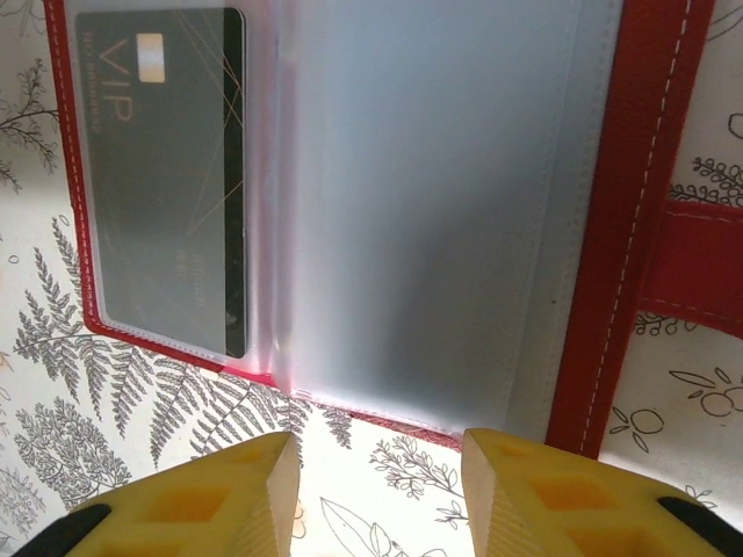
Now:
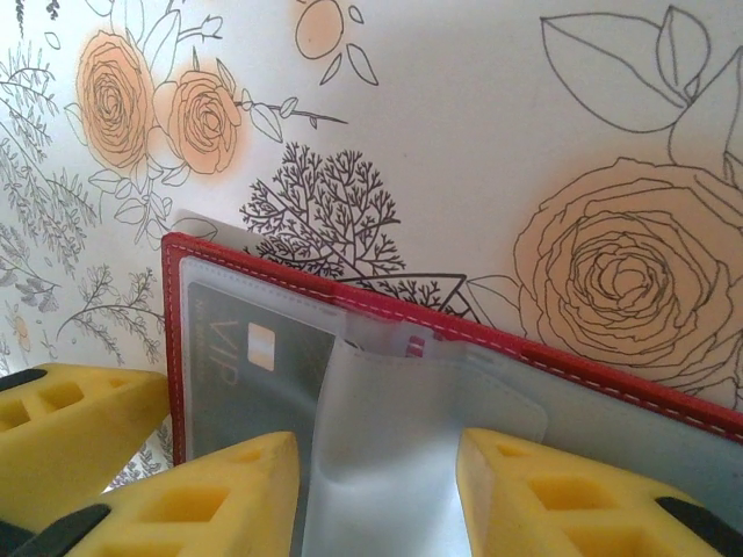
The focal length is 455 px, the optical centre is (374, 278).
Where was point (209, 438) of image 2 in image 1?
[114, 200]
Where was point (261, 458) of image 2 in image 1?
on the gripper
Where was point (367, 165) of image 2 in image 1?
out of view
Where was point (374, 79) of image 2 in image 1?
out of view
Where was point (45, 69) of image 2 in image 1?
out of view
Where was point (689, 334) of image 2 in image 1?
out of view
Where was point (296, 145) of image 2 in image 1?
out of view
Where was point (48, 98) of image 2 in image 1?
out of view
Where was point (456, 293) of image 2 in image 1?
out of view
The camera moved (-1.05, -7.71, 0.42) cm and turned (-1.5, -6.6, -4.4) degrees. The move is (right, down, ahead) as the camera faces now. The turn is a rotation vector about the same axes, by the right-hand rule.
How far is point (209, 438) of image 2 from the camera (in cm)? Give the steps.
Match in image 1: (114, 200)
Lens distortion: small
Without the rotation = (114, 200) rotated by (1.5, 6.6, 4.4) degrees = (185, 176)
Disparity in y = 176 - 438 = -262 px
Pixels from centre = 176 - 278 = -102 px
Depth = (focal length * move down - pixels from centre * move ahead) / disparity = (455 * (-7.71) - (-102) * 0.42) / (-262) = (-3508.05 - (-42.84)) / (-262) = -3465.21 / (-262) = 13.2 cm
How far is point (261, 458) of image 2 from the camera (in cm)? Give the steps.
Match in image 1: it moves with the camera, so can't triangulate
Depth by eye ~ 7.8 cm
